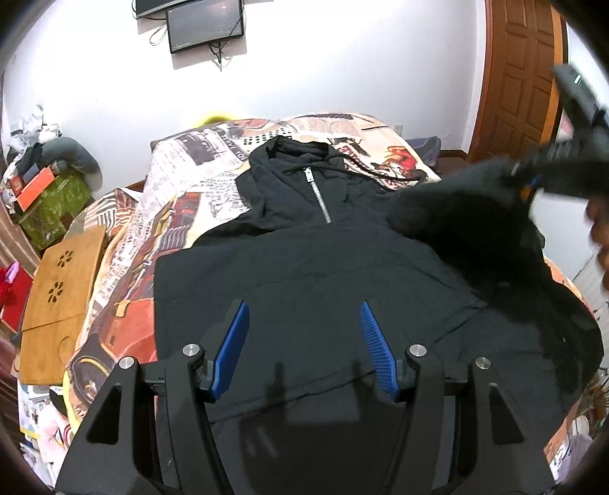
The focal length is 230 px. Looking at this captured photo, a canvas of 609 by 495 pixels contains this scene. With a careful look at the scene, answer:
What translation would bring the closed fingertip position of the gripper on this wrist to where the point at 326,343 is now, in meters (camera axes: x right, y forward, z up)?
(0.020, 0.082, -0.060)

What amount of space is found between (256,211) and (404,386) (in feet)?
0.971

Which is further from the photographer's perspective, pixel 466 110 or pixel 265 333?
pixel 466 110

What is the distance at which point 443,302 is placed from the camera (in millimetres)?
229

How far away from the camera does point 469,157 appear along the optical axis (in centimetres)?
165.3

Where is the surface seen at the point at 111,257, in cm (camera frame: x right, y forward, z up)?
(-44.1, 39.4, -2.9)

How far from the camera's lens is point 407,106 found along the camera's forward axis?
137.2 centimetres

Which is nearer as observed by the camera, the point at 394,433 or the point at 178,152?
the point at 394,433

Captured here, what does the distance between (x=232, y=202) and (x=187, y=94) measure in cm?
106.2

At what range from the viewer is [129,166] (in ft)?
3.648

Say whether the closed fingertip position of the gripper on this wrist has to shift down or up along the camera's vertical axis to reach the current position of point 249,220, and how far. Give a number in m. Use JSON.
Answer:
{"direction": "up", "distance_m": 0.069}

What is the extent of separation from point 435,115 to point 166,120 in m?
1.918

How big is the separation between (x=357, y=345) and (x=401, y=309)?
6.4 cm

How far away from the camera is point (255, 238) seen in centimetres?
30.9

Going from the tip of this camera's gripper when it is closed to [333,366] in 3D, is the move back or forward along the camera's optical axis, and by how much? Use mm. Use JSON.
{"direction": "forward", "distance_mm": 64}

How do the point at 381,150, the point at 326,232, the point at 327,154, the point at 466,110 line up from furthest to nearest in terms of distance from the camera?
the point at 466,110, the point at 381,150, the point at 327,154, the point at 326,232

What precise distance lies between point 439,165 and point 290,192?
1777mm

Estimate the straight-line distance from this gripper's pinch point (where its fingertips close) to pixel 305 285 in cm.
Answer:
12.9

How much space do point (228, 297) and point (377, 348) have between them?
0.204m

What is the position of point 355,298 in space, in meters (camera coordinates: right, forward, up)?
(0.054, 0.246, -0.058)

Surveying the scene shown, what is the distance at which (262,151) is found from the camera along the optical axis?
407mm

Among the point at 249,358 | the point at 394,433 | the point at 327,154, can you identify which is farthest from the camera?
the point at 327,154

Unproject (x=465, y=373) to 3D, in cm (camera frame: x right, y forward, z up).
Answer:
(5.9, 6.1, -4.7)

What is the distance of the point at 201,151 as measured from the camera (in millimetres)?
501

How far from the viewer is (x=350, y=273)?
0.879 feet

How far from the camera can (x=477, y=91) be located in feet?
4.156
